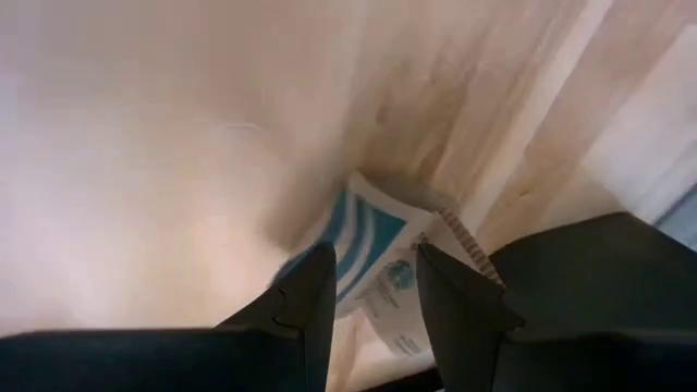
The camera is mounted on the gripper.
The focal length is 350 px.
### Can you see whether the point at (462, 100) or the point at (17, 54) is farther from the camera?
The point at (462, 100), by depth.

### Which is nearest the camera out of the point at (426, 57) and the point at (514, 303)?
I'd say the point at (514, 303).

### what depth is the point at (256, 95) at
98 millimetres from the camera.

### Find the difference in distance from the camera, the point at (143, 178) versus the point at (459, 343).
Estimated 25 millimetres.

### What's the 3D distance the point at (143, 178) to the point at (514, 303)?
Just about 101 millimetres.

